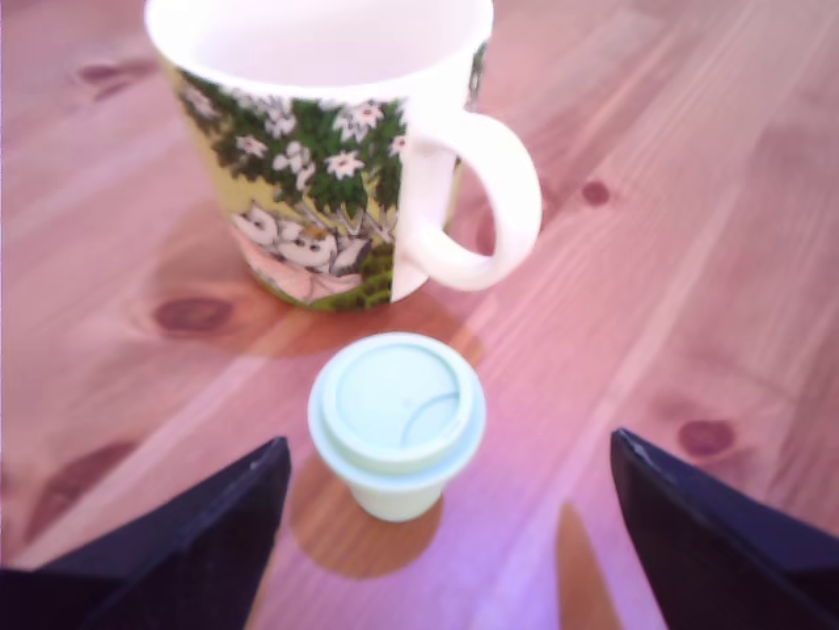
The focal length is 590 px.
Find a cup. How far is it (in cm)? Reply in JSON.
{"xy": [397, 406], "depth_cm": 11.7}
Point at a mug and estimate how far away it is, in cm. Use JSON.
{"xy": [333, 121], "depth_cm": 12.4}
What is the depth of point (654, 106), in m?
0.260
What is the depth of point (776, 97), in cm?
26.9
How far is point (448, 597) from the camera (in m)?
0.135
